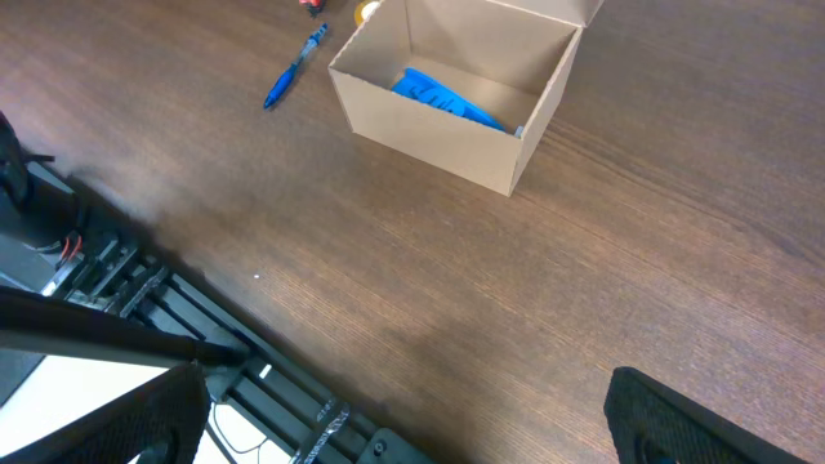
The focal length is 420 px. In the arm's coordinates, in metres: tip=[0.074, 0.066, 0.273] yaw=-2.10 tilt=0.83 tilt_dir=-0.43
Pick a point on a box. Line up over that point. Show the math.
Box: at (494, 47)
Going straight down, the gripper lands at: (445, 400)
Offset right in the picture ≈ 0.062 m
Offset up in the picture ≈ 0.349 m
Picture right, in the arm's axes = (cos(yaw), sin(yaw)) = (cos(-2.10), sin(-2.10)) = (-0.505, -0.863)
Picture up, in the arm's axes = (-sin(yaw), cos(yaw)) = (0.863, -0.505)
Move = offset right × picture right + offset up × picture up = 0.062 × (-0.505, -0.863) + 0.349 × (0.863, -0.505) = (0.270, -0.230) m
Goal = tip + move = (0.074, 0.066) + (0.270, -0.230) = (0.344, -0.164) m
Length of the move = √(0.270² + (-0.230)²) = 0.355 m
Lined up before moving (within 0.02 m)? 0.355 ≥ 0.02, so no
